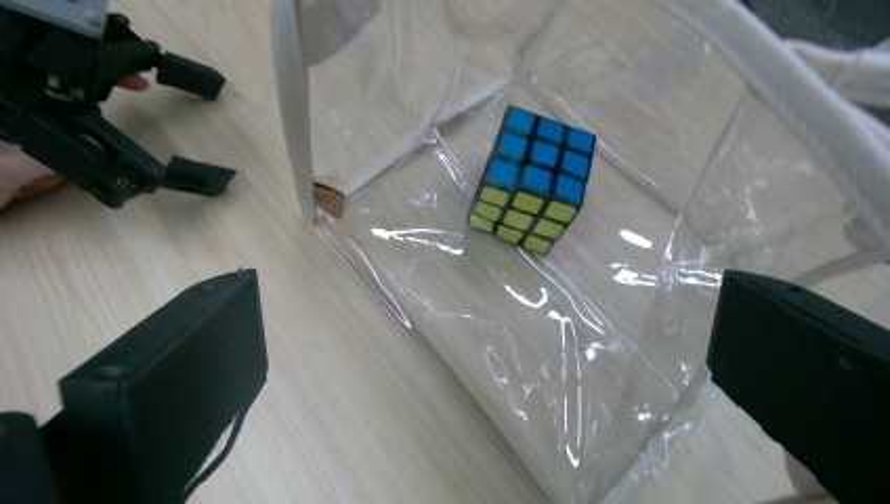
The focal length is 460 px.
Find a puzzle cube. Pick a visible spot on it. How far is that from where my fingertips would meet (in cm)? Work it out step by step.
Where the fingertips would meet: at (480, 278), depth: about 11.2 cm
Puzzle cube: at (530, 194), depth: about 24.8 cm
Ahead = object depth - fingertip depth = 24.8 - 11.2 = 13.6 cm
Right of the fingertips: about 3.8 cm
Down from the fingertips: about -3.8 cm
Total distance = sqrt(ahead^2 + right^2 + down^2) = sqrt(13.6^2 + 3.8^2 + (-3.8)^2) = 14.6 cm
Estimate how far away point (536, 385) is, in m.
0.263
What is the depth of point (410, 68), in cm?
36.2
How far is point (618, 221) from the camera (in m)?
0.309
